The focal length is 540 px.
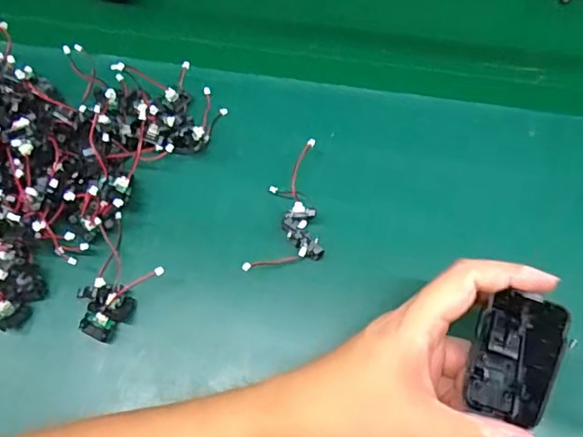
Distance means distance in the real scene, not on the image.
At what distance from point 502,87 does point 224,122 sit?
32.9 centimetres

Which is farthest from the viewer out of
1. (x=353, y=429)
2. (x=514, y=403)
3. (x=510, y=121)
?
(x=510, y=121)

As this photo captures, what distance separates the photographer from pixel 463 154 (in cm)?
40.8

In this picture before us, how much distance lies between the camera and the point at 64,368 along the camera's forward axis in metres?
0.352

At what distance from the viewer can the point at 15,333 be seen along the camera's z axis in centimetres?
35.7

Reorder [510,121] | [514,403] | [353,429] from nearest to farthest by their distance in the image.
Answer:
[353,429]
[514,403]
[510,121]

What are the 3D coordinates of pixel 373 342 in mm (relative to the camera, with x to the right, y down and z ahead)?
(44, 66, 290)

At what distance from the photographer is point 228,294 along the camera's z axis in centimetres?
36.7

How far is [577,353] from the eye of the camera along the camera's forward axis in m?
0.351

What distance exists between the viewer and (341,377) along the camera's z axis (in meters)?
0.289

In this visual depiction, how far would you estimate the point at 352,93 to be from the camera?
16.52 inches

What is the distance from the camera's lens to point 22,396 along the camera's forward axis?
0.347m

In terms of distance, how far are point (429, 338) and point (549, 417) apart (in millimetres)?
123

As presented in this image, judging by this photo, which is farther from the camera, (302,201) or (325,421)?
(302,201)

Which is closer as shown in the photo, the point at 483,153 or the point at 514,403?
the point at 514,403

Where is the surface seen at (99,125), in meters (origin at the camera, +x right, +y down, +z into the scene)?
(-0.129, -0.062, 0.366)

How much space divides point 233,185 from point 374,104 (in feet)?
0.412

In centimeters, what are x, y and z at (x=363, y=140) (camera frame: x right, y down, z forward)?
(5.4, -5.9, 40.7)

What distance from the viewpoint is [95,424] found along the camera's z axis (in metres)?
0.296

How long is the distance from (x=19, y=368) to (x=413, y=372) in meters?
0.250

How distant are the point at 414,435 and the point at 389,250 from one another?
0.142 m

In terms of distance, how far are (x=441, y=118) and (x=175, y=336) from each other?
0.828ft

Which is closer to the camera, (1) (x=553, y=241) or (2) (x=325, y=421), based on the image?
(2) (x=325, y=421)
